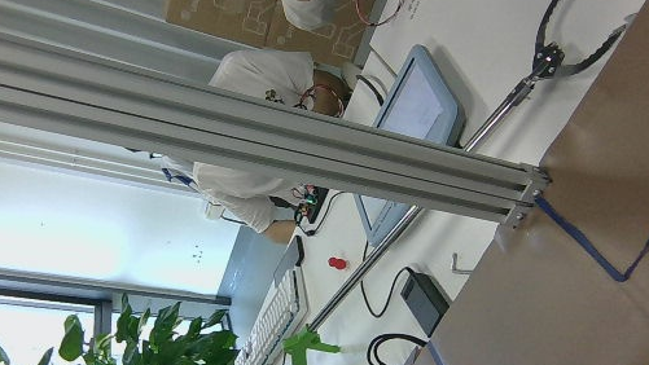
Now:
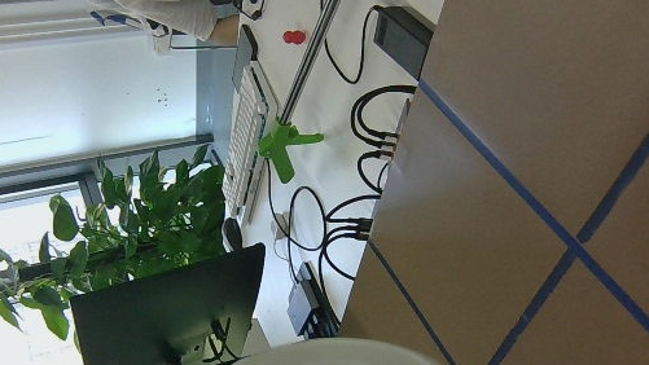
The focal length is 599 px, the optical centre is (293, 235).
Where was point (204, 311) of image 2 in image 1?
out of view
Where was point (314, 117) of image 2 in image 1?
[336, 331]
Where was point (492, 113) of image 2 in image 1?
out of view
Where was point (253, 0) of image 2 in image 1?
[311, 221]
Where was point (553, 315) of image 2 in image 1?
out of view
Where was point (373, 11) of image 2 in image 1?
[405, 270]
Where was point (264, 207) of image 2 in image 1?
out of view
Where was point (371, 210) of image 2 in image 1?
out of view
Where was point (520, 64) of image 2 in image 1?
[503, 359]
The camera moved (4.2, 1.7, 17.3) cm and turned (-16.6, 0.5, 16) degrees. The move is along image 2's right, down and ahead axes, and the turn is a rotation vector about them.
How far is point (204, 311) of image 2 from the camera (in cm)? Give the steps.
In image 1: out of view, so can't triangulate
Estimated depth ≈ 106.4 cm
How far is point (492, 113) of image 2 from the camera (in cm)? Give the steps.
In image 1: out of view, so can't triangulate
Estimated depth ≈ 53.1 cm
